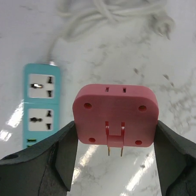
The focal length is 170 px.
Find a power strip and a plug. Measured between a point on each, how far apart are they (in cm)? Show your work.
Power strip: at (41, 107), depth ≈ 24.5 cm
Plug: at (114, 113), depth ≈ 12.4 cm
Offset across the image ≈ 10.9 cm
Depth offset = 24.5 − 12.4 = 12.1 cm
Total distance = √(offset across the image² + depth offset²) = √(10.9² + 12.1²) = 16.3 cm
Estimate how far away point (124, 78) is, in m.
0.30
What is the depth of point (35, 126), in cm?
24.7
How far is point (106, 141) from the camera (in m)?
0.14
